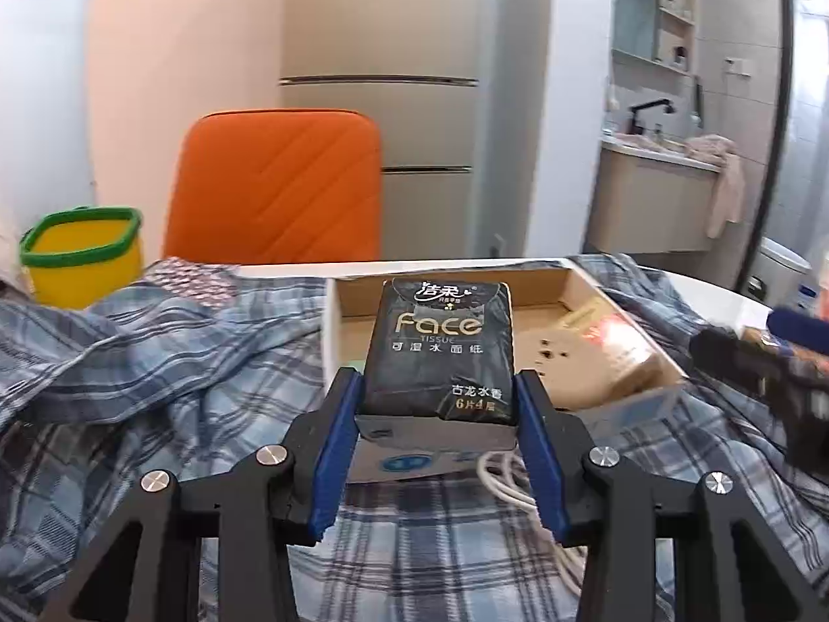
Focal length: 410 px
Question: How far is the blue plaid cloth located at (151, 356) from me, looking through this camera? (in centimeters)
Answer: 23.0 centimeters

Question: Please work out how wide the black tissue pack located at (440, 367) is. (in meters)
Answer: 0.045 meters

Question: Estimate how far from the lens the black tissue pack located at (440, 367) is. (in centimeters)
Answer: 11.7 centimeters

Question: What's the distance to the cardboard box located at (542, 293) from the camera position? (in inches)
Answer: 15.9 inches

